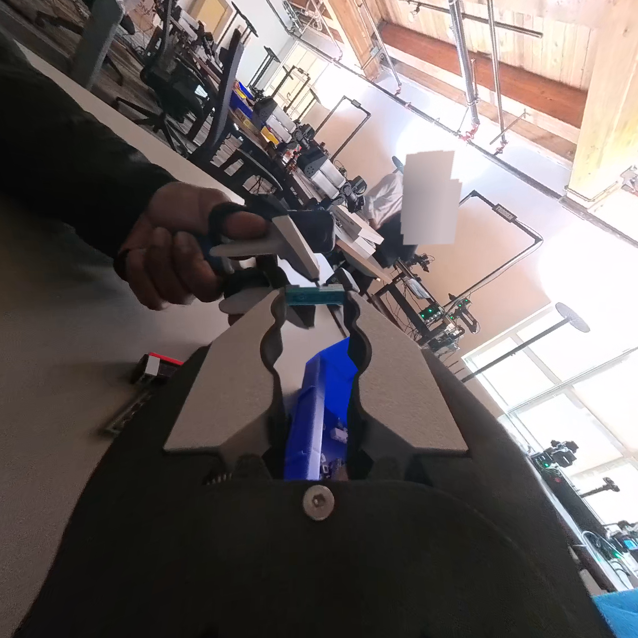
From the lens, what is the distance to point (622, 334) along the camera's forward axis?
277.0 centimetres

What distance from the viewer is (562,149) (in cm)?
317.1

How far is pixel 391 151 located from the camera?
460.0 cm

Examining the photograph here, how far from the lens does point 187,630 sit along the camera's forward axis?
1.46 inches

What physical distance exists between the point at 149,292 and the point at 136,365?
2.23 inches

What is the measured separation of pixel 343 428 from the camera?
0.340m

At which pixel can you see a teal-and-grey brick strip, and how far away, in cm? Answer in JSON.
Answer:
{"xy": [315, 297], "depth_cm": 14.3}

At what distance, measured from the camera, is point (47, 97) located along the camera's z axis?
202 millimetres

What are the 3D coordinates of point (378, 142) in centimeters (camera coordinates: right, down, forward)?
(106.9, -314.1, 476.9)

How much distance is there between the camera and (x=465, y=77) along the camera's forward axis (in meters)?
3.231

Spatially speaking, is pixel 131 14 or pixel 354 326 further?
pixel 131 14

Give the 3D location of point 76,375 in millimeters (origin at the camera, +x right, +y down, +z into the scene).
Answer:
(-156, 36, 172)

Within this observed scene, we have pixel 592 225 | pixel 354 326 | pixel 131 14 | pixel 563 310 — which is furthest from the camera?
pixel 131 14

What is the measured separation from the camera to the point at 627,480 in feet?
8.390

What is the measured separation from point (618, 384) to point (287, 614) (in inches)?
163.25

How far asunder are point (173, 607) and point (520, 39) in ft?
15.908

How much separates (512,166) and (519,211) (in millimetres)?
569

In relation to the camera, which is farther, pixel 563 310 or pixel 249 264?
pixel 563 310
